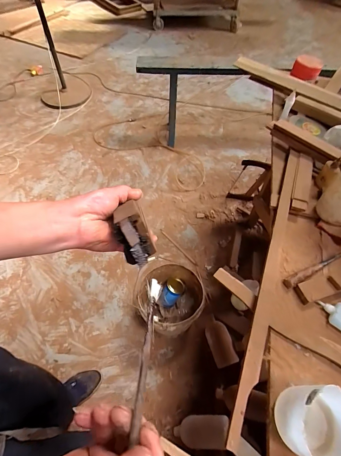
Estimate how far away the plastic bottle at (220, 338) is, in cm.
108.9
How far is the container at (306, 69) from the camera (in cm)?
93.7
